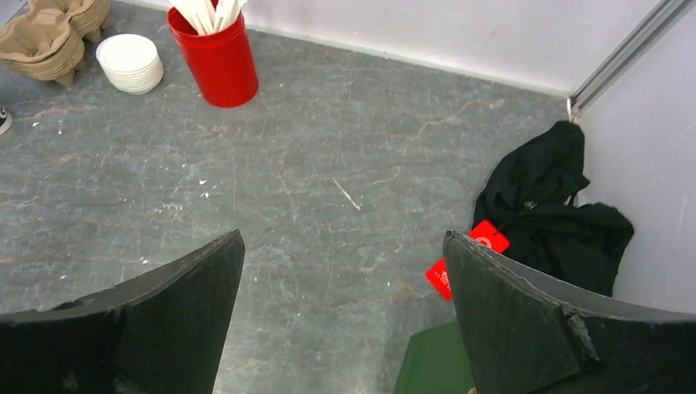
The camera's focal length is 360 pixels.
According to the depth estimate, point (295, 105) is 25.1 inches from the camera.
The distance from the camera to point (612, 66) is 24.0 inches.
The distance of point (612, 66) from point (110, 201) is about 34.0 inches.
